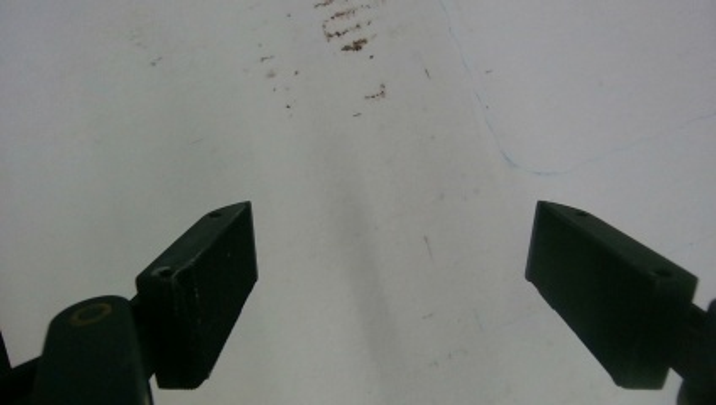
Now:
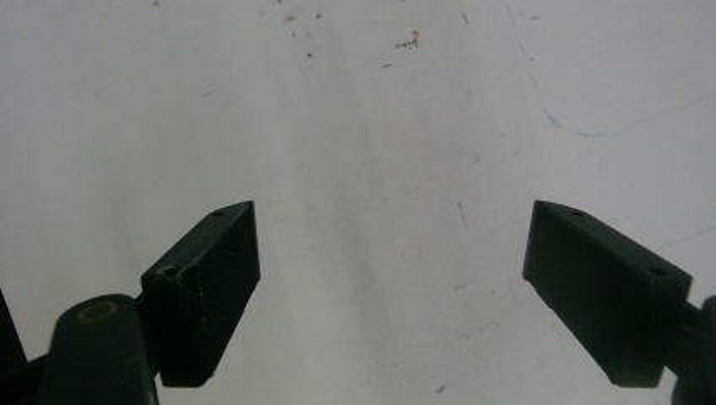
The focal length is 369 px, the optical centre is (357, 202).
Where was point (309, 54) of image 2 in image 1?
[288, 106]
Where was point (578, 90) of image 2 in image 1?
[530, 134]
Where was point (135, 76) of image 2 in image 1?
[133, 127]
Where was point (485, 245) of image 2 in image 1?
[450, 276]
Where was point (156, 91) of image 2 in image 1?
[150, 140]
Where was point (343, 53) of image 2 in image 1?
[318, 104]
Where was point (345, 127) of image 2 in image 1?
[320, 169]
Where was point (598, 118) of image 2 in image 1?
[550, 159]
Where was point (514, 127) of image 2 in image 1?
[473, 167]
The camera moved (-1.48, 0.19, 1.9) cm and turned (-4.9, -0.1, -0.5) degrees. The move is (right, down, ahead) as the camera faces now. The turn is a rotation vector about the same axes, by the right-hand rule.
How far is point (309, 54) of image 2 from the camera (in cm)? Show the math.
Same point in image 1: (288, 106)
Lens distortion: small
With the camera's turn undone = (288, 106) rotated by (4.9, 0.1, 0.5) degrees = (288, 71)
Parallax in x = 288 - 309 = -21 px
Pixels from centre = 288 - 357 = -69 px
Depth = (focal length * move right - pixels from centre * move ahead) / parallax = (369 * (-1.48) - (-69) * 1.9) / (-21) = (-546.12 - (-131.1)) / (-21) = -415.02 / (-21) = 19.8 cm
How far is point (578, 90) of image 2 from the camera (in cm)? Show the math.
Same point in image 1: (530, 134)
Lens distortion: small
With the camera's turn undone = (530, 134) rotated by (4.9, 0.1, 0.5) degrees = (535, 102)
Parallax in x = 535 - 578 = -43 px
Pixels from centre = 535 - 357 = 178 px
Depth = (focal length * move right - pixels from centre * move ahead) / parallax = (369 * (-1.48) - 178 * 1.9) / (-43) = (-546.12 - 338.2) / (-43) = -884.32 / (-43) = 20.6 cm
